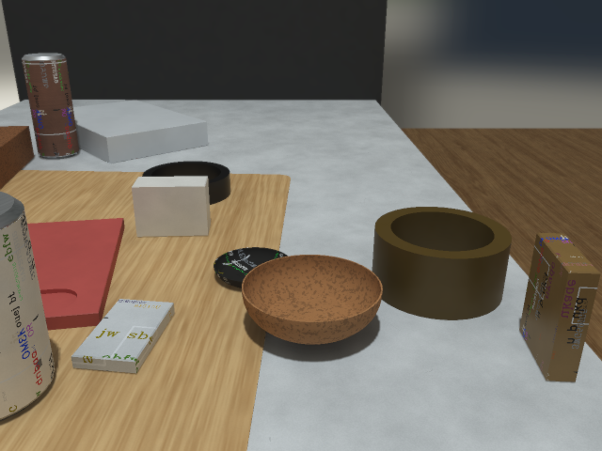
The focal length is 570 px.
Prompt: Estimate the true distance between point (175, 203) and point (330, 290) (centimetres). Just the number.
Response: 18

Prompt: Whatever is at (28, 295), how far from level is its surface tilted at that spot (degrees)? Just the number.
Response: 90

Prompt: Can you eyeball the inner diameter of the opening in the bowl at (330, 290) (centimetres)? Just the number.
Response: 9

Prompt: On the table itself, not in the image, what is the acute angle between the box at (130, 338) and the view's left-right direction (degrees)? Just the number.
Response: 83

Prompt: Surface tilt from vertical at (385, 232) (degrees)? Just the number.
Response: 90

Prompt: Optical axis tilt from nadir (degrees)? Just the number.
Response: 68

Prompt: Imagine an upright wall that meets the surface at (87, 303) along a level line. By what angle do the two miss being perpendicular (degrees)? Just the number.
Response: 0

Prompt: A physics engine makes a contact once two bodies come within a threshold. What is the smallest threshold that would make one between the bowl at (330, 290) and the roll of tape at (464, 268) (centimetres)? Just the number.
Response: 2

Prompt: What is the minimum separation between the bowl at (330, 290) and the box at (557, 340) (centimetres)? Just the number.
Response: 10

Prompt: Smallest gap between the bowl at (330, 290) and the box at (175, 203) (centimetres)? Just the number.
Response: 13

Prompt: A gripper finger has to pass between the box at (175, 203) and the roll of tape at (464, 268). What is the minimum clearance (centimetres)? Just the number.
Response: 16

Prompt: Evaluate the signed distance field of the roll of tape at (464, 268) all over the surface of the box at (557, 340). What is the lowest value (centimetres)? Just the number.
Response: 3

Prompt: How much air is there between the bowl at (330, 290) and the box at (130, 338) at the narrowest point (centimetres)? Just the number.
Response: 5

